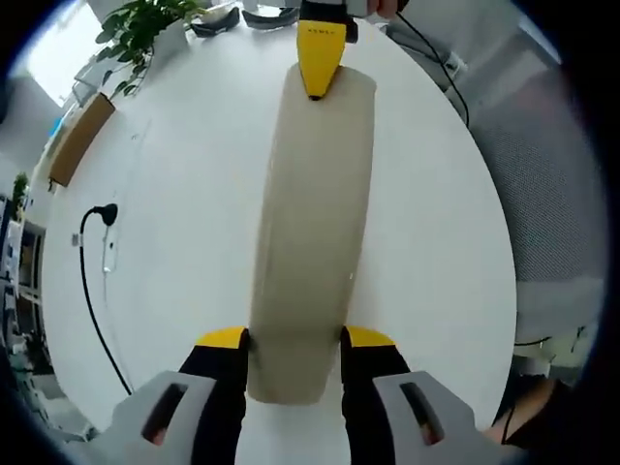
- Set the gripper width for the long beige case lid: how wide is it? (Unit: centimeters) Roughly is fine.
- 5 centimeters.
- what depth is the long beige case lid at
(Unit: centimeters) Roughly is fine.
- 10 centimeters.
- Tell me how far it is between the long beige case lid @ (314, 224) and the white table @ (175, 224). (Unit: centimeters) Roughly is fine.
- 19 centimeters.
